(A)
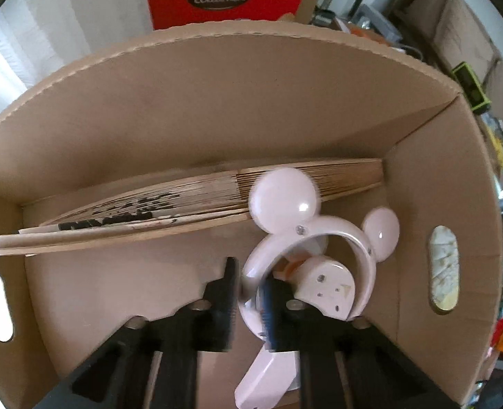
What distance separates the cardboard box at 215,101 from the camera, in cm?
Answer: The camera is 8.8 cm from the cardboard box at 215,101.
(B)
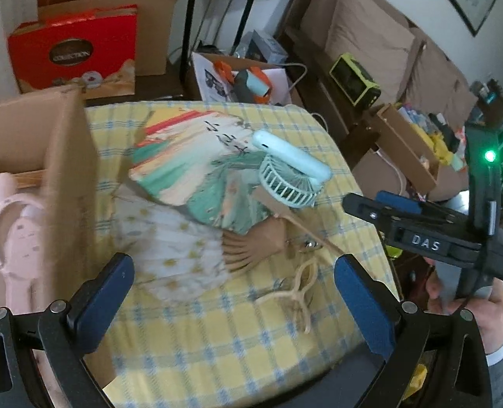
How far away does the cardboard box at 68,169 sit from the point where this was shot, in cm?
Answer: About 13.5 cm.
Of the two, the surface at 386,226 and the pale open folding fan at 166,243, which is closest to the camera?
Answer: The surface at 386,226 is closer to the camera.
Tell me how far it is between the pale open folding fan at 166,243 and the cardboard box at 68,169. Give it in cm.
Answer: About 11.7 cm.
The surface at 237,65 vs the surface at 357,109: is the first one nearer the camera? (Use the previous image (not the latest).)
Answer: yes
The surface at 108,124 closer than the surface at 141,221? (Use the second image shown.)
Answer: no
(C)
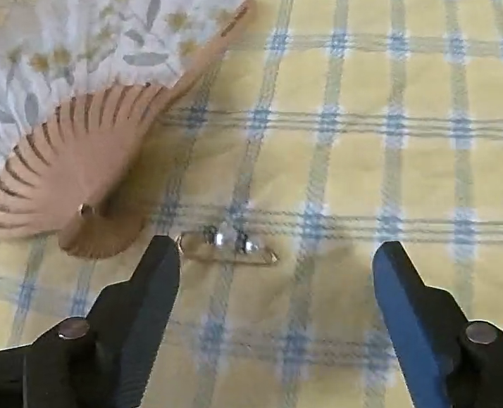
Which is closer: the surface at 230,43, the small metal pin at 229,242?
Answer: It looks like the small metal pin at 229,242 is nearer.
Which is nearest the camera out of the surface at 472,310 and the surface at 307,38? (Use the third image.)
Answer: That would be the surface at 472,310.
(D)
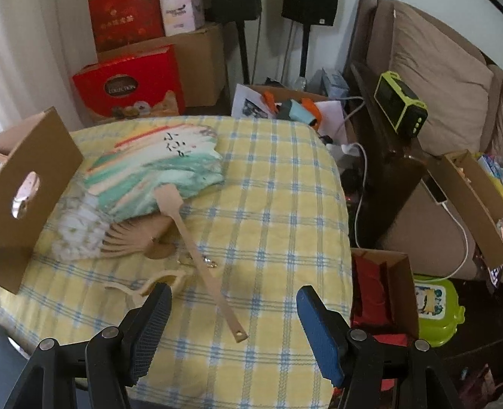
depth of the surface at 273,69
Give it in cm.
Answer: The depth is 94.7 cm.
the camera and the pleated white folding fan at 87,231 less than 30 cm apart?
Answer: yes
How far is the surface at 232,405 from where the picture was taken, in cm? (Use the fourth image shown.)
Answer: Maybe 13.5 cm.
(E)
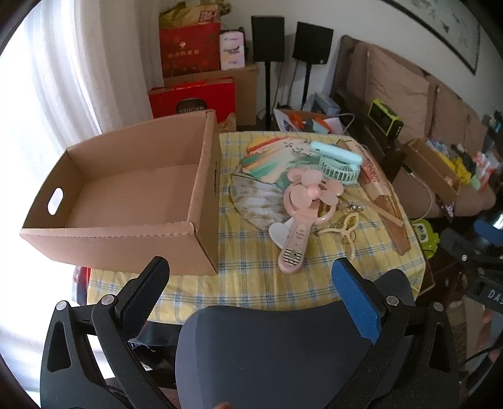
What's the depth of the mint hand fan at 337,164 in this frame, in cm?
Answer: Somewhere near 32.6 cm.
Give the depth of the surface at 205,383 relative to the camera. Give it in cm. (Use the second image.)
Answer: Looks like 17.1 cm.
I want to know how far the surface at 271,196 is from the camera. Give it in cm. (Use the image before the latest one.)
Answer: Depth: 26.8 cm.
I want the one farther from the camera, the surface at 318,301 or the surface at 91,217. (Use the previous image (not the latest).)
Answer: The surface at 91,217, by depth.
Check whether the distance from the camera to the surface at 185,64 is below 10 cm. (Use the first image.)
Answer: yes
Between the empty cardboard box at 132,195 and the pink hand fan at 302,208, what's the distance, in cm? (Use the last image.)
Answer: It's about 31.4 cm.
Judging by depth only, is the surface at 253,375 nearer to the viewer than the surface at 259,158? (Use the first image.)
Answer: yes
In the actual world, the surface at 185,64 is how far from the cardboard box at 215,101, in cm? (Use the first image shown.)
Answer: They're about 2.5 cm apart.
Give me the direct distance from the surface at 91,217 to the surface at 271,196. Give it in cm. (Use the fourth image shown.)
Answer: Estimated: 21.9 cm.
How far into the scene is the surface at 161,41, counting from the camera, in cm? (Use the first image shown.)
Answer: 5.3 cm, roughly.
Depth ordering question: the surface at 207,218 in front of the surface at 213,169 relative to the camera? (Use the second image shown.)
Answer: yes
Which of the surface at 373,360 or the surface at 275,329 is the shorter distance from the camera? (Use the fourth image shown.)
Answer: That's the surface at 373,360.
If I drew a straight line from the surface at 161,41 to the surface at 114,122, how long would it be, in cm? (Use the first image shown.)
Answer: Somewhere around 5.2 cm.
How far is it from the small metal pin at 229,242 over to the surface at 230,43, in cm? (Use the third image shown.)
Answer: It's about 10.2 cm.
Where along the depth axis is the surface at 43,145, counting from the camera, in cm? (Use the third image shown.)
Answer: Depth: 19.0 cm.
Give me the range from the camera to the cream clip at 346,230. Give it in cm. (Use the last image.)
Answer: It's roughly 27.5 cm from the lens.
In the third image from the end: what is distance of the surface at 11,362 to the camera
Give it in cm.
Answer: 7.5 cm or so.
